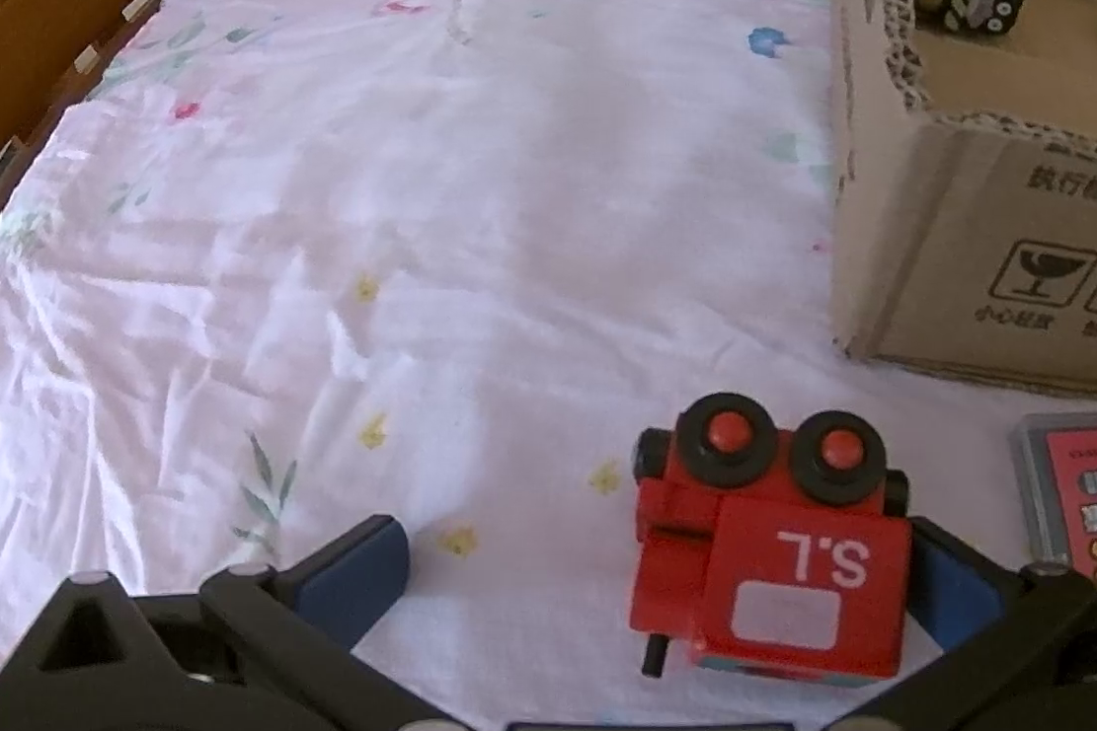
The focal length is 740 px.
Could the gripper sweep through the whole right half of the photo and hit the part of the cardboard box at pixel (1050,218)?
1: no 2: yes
2
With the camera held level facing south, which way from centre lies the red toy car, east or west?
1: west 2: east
1
